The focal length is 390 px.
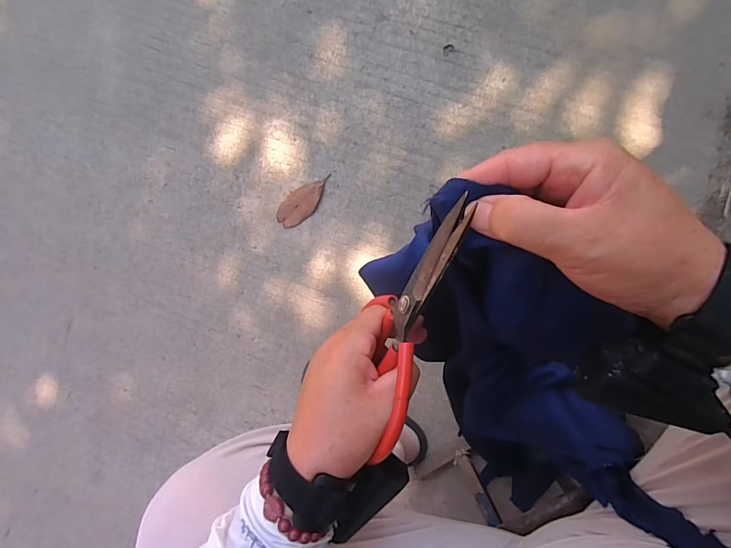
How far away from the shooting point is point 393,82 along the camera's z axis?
74.8 centimetres

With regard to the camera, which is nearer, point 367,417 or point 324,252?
point 367,417

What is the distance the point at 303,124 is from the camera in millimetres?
782

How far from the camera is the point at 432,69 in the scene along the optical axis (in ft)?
2.42

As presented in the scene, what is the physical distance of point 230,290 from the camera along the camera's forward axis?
81.0 cm

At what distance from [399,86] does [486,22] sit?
0.628 feet

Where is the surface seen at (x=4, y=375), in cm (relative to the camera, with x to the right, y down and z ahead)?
(-84.1, 24.1, 92.1)

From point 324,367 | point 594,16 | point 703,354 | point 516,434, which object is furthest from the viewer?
point 594,16

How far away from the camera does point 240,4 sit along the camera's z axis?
31.89 inches

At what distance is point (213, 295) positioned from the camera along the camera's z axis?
81.5 centimetres

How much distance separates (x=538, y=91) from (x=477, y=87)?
109mm

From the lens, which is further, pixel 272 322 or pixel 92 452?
pixel 92 452

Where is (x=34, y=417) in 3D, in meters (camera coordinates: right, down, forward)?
(-0.769, 0.335, 0.911)

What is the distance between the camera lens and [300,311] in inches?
30.79

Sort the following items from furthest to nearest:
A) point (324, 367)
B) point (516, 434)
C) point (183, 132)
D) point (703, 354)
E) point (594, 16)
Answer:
point (183, 132)
point (594, 16)
point (516, 434)
point (324, 367)
point (703, 354)

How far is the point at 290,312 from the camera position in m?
0.79

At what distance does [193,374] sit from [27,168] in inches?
23.85

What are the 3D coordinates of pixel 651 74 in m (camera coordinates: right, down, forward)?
(0.500, -0.348, 0.671)

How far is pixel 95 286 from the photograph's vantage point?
874mm

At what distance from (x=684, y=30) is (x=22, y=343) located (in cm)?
149.3

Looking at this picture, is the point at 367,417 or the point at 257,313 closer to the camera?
the point at 367,417

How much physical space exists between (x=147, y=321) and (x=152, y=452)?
29.0 centimetres

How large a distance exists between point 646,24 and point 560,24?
143 mm
